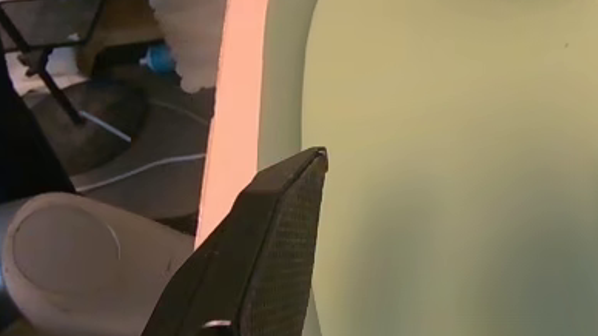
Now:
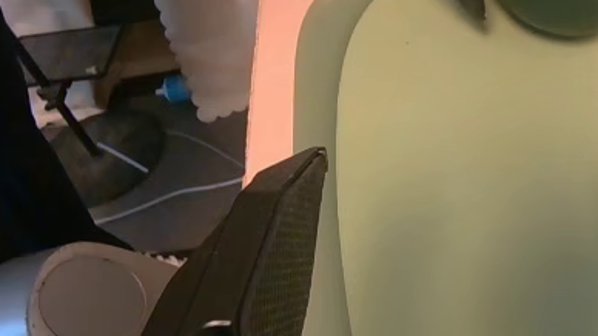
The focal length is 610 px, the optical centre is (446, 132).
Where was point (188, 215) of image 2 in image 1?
[171, 184]
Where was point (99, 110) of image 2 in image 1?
[82, 78]
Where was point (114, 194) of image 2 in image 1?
[96, 163]
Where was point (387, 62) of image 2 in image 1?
[356, 13]
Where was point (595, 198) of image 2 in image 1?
[550, 142]
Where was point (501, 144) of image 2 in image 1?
[462, 91]
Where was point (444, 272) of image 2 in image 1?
[400, 207]
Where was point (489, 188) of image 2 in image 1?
[448, 132]
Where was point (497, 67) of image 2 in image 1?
[463, 20]
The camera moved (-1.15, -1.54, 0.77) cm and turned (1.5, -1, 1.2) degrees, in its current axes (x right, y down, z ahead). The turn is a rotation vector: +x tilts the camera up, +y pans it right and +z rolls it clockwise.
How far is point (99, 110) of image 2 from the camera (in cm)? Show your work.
In image 1: (82, 78)
Lens distortion: small
With the camera's turn undone = (82, 78) rotated by (-1.5, 1, -1.2) degrees = (96, 102)
Shift in y = 102 - 110 = -8 px, too small to triangulate
Depth by eye ≈ 123.9 cm
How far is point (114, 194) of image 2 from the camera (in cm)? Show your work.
In image 1: (96, 163)
Lens distortion: small
With the camera's turn undone = (96, 163) rotated by (-1.5, 1, -1.2) degrees = (110, 186)
Shift in y = 186 - 194 = -8 px, too small to triangulate
Depth by eye ≈ 115.4 cm
